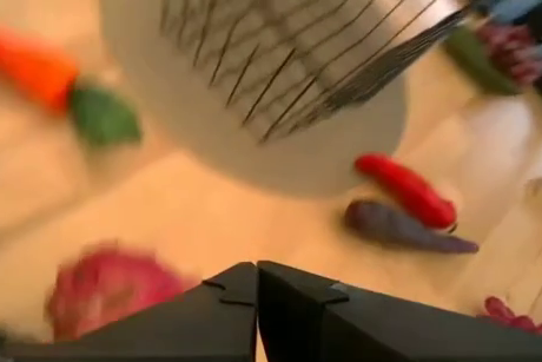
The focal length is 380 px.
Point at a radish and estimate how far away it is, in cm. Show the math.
Position in the image: (104, 289)
Edge pixels: (46, 308), (158, 262)
Apparent span = √((158 - 46)² + (308 - 262)²) = 121 px
Real span ≈ 6.8 cm
Depth = focal length · real span / apparent span = 380 · 6.8 / 121 = 21.4 cm
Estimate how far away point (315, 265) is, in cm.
36.4
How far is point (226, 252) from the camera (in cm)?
33.7
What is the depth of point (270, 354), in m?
0.082
